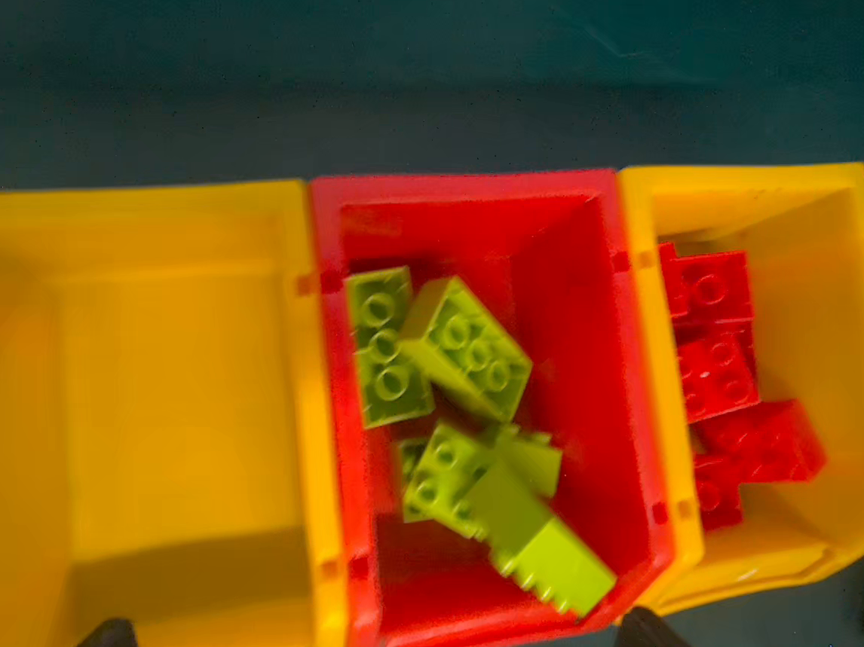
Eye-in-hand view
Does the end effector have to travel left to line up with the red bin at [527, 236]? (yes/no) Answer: no
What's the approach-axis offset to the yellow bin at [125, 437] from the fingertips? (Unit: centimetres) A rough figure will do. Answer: The axial distance from the jaws to the yellow bin at [125, 437] is 12 centimetres.
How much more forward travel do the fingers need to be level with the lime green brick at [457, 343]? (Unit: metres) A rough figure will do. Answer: Moving straight along its axis, the tool tip reaches the level of the lime green brick at [457, 343] after 0.13 metres.
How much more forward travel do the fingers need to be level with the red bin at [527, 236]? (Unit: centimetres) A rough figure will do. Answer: Projected onto the approach axis, the distance from the fingertips to the red bin at [527, 236] comes to 17 centimetres.
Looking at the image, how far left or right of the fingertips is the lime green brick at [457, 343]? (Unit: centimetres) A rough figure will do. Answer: Measured left/right from the fingertips, the lime green brick at [457, 343] sits 4 centimetres to the right.
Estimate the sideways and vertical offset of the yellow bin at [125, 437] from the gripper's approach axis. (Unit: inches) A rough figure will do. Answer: In the end effector's frame, pointing the fingers straight at the yellow bin at [125, 437] calls for a shift of 4 inches to the left and 2 inches down.
